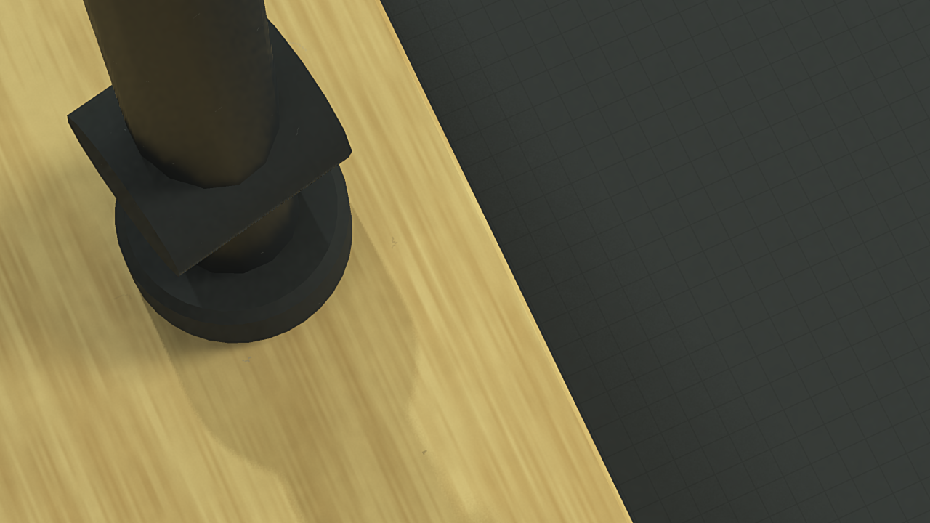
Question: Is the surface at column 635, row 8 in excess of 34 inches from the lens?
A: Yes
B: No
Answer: A: Yes

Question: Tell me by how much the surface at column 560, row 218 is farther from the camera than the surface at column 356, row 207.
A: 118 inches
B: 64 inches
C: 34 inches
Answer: C: 34 inches

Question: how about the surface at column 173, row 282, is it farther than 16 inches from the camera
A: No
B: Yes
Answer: B: Yes

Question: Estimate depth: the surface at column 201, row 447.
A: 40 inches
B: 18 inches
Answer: A: 40 inches

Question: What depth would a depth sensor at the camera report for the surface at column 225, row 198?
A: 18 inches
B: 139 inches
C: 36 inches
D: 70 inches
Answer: C: 36 inches

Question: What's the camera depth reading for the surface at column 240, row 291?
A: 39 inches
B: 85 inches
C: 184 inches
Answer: A: 39 inches

